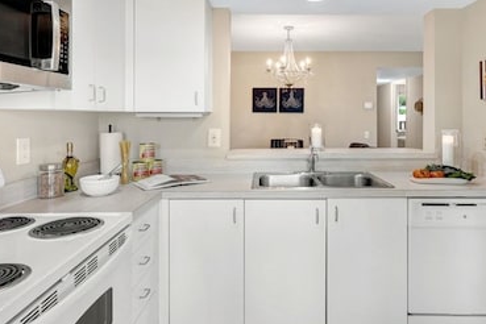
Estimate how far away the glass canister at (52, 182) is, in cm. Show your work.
Edges: (51, 163), (51, 198)
Actual span ≈ 18.3 cm
Span in the image = 198 − 163 = 35 px
Focal length ≈ 380 px
Depth = focal length × actual span / span in the image = 380 × 18.3 / 35 = 198.7 cm
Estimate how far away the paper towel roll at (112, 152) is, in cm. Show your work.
Edges: (107, 131), (107, 173)
Actual span ≈ 27.1 cm
Span in the image = 173 − 131 = 42 px
Depth = focal length × actual span / span in the image = 380 × 27.1 / 42 = 245.2 cm
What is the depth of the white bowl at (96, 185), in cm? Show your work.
Edges: (78, 184), (120, 184)
Actual span ≈ 21.7 cm
Span in the image = 120 − 78 = 42 px
Depth = focal length × actual span / span in the image = 380 × 21.7 / 42 = 196.3 cm
